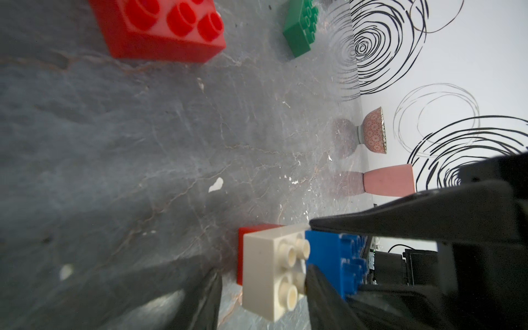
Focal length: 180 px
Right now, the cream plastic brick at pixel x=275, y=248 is 2.1 cm from the gripper tips.
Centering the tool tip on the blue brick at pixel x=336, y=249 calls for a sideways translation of 3.8 cm right.
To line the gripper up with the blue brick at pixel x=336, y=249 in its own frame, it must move 1.1 cm up.
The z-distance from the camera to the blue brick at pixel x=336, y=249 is 9.3 cm.
